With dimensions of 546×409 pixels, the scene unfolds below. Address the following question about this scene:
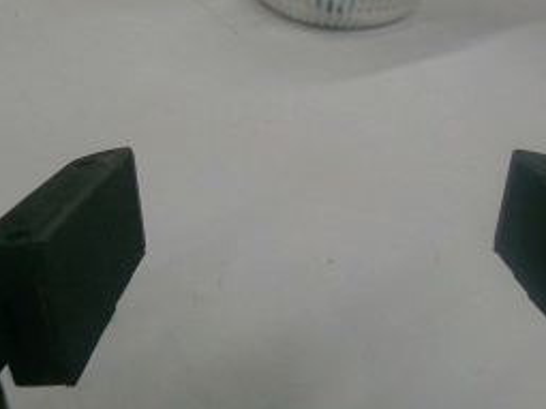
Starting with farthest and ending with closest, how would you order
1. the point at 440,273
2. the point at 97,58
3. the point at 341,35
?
the point at 341,35 → the point at 97,58 → the point at 440,273

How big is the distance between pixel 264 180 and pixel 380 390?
0.099 metres

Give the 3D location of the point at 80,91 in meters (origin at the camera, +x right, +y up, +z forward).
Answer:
(-0.096, 0.057, 0.239)

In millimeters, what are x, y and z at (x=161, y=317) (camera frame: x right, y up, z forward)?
(-36, -37, 154)

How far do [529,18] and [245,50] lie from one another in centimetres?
24.1

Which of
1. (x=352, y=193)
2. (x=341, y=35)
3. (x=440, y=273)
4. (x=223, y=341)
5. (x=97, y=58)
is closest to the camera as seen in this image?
(x=223, y=341)

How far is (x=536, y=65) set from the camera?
30.4cm

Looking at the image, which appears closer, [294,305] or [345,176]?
[294,305]

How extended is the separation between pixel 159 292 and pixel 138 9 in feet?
0.718

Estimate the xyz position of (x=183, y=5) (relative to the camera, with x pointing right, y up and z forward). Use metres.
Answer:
(-0.060, 0.134, 0.316)

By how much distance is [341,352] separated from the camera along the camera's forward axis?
150mm

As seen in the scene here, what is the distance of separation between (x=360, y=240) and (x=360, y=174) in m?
0.040

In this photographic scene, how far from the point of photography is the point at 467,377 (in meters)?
0.147

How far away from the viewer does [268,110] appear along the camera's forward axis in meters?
0.240

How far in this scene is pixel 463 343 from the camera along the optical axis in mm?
156

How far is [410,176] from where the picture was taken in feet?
0.702

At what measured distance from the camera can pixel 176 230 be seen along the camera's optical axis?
0.180 m

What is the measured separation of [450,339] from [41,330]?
0.131m

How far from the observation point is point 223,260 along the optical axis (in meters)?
0.172

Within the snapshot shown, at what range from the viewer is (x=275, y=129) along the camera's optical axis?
229 mm

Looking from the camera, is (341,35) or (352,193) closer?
(352,193)

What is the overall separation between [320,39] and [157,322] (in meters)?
0.217

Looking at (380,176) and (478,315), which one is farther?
(380,176)
